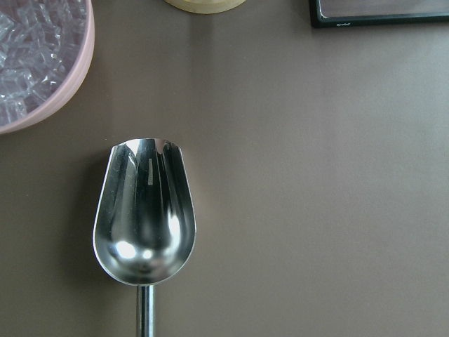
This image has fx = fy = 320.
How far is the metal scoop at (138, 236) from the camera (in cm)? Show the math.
Real span ≈ 9.9 cm
Edges: (93, 229), (194, 245)
Apparent span = √((194 − 93)² + (245 − 229)²) = 102 px
Distance = focal length × real span ÷ apparent span = 320 × 9.9 ÷ 102 = 31.1 cm
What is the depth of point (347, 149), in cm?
37.9
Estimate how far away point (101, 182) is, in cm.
35.2
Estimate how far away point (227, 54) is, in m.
0.37
